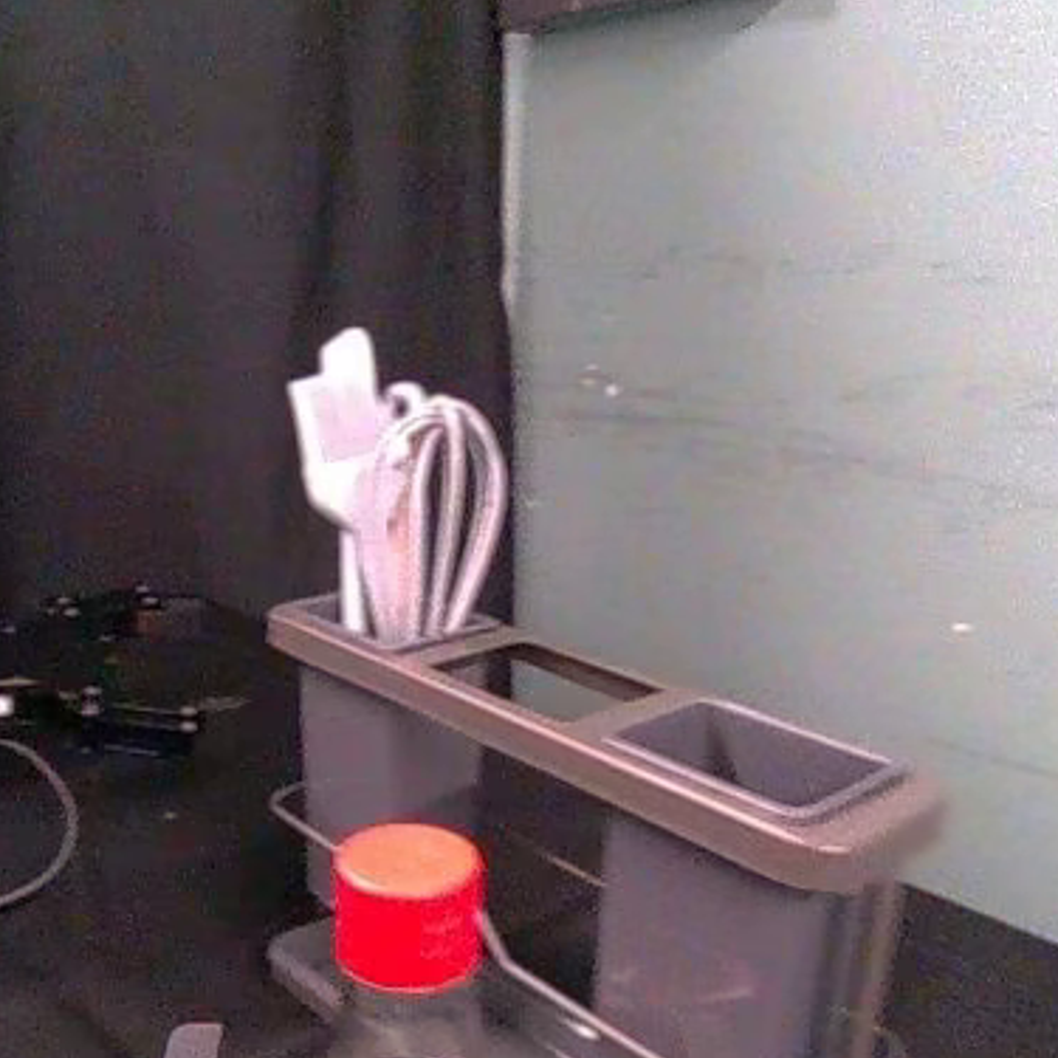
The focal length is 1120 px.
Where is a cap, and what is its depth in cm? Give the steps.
Position in the image: (410, 881)
Opposite edges: (407, 825), (407, 988)
Span in pixels = 988 - 825 = 163 px
Physical span ≈ 3.5 cm
Distance = focal length · physical span / span in pixels = 1120 · 3.5 / 163 = 24.0 cm
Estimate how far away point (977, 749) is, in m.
0.801
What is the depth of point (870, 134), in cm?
75.9
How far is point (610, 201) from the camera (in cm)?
93.0
